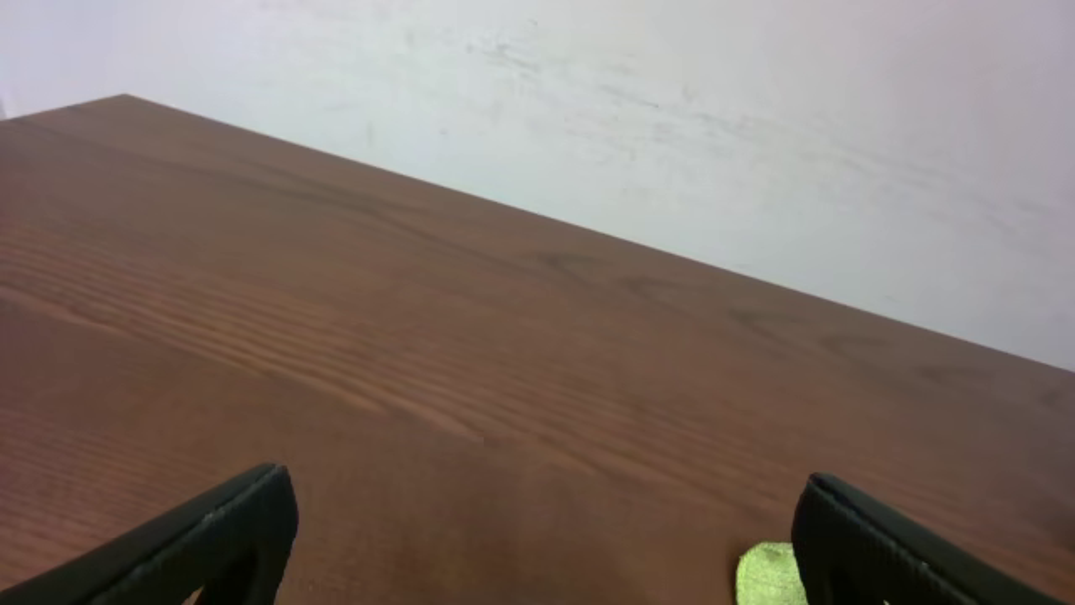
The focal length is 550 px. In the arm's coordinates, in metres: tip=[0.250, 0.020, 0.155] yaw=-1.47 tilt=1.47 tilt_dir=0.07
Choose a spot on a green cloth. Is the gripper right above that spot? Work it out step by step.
Green cloth: at (766, 573)
Spot straight below the gripper: below the picture
Gap right in the picture ≈ 0.168 m
Gap up in the picture ≈ 0.108 m
Picture right, in the arm's axes = (cos(yaw), sin(yaw)) = (cos(-1.47), sin(-1.47)) = (0.101, -0.995)
Picture up, in the arm's axes = (-sin(yaw), cos(yaw)) = (0.995, 0.101)
Move = gap right × picture right + gap up × picture up = 0.168 × (0.101, -0.995) + 0.108 × (0.995, 0.101) = (0.124, -0.156) m
Goal = tip + move = (0.250, 0.020) + (0.124, -0.156) = (0.374, -0.136) m
Length of the move = √(0.124² + (-0.156)²) = 0.199 m
Lined up (within 0.02 m)? 0.199 ≥ 0.02, so no
